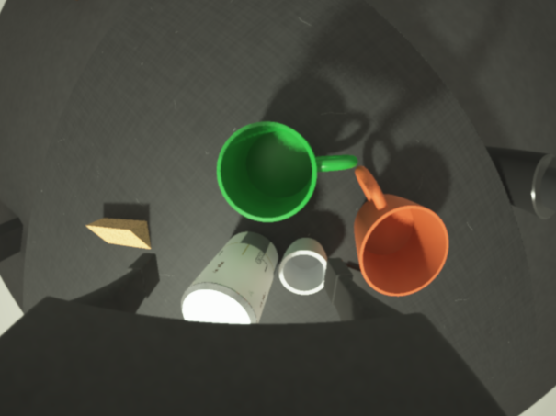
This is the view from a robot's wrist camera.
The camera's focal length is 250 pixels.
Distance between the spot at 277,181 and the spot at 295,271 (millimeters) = 104
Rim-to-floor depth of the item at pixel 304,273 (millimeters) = 42
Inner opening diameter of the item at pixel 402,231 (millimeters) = 80
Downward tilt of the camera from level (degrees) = 73
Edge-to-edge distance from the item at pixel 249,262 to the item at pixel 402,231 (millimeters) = 85
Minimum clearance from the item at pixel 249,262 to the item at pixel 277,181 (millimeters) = 42
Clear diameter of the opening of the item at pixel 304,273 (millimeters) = 43
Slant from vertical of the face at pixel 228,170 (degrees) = 0
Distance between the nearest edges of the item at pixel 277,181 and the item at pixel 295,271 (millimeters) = 43
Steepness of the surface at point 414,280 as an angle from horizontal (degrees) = 87
